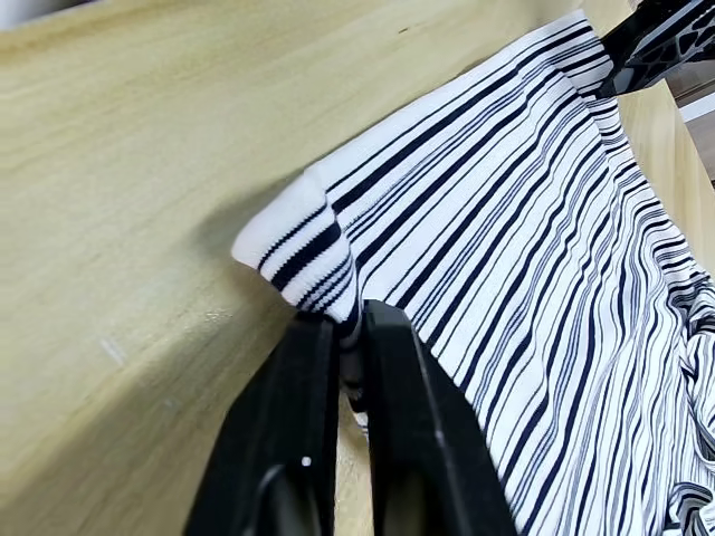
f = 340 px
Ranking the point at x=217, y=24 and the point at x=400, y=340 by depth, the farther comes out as the point at x=217, y=24.
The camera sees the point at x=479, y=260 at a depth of 15 cm.
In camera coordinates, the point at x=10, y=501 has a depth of 6 cm.
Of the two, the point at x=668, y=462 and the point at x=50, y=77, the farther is the point at x=668, y=462.
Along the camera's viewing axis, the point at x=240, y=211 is 9 cm out.
